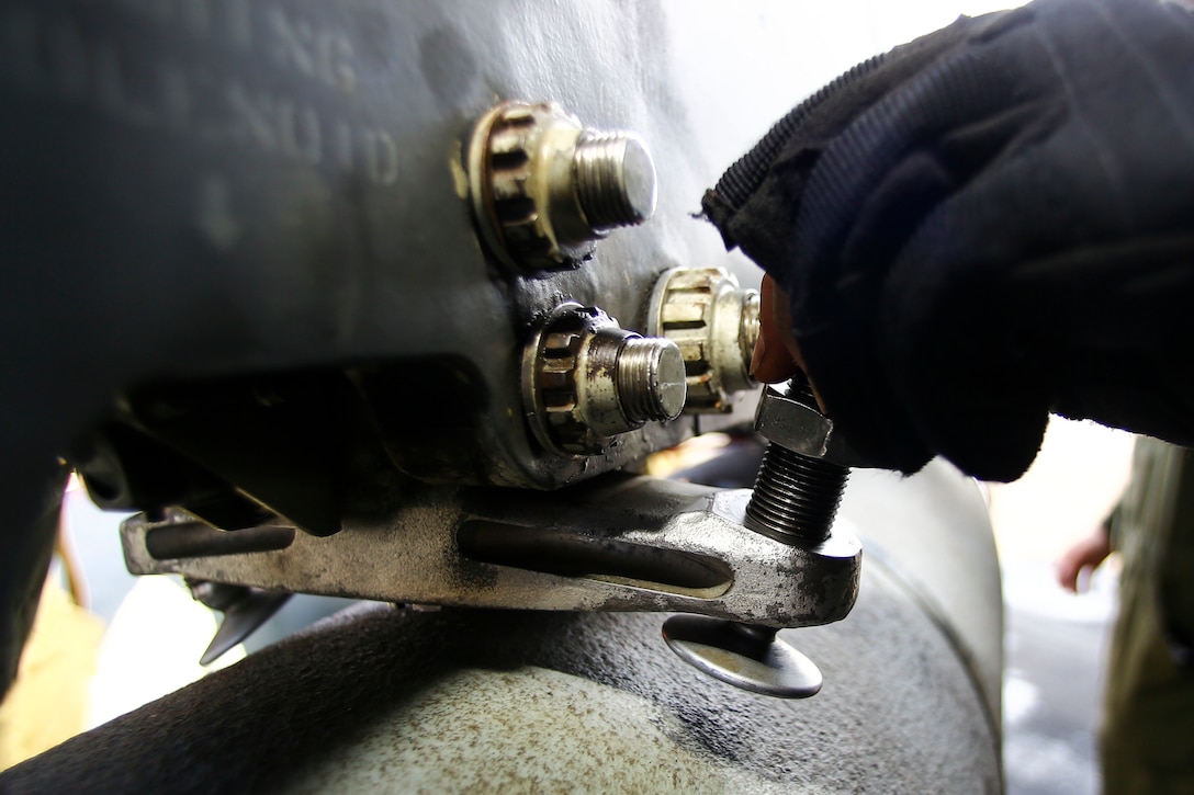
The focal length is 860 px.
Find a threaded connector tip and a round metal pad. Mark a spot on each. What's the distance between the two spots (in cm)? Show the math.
Threaded connector tip: pixel (614, 180), depth: about 17.8 cm
Round metal pad: pixel (743, 656), depth: about 24.3 cm
Gap across the image: about 12.4 cm
Depth gap = 24.3 - 17.8 = 6.5 cm
Distance = sqrt(gap across the image^2 + depth gap^2) = sqrt(12.4^2 + 6.5^2) = 14.0 cm
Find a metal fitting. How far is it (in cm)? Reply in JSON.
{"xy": [553, 185], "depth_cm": 17.9}
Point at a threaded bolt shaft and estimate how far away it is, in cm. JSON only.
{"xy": [796, 489], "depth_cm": 22.4}
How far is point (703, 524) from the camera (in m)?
0.225
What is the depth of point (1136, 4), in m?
0.153
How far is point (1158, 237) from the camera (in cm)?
14.6
